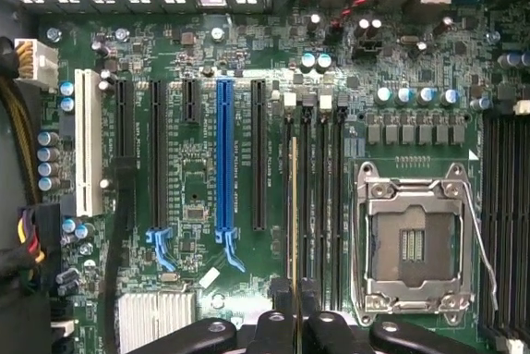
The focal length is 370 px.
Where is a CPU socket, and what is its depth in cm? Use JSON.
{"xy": [411, 263], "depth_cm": 22.6}
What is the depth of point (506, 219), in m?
0.225
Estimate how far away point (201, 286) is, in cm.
22.8
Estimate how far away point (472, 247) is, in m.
0.227
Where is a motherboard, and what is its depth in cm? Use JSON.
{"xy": [305, 150], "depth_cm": 22.3}
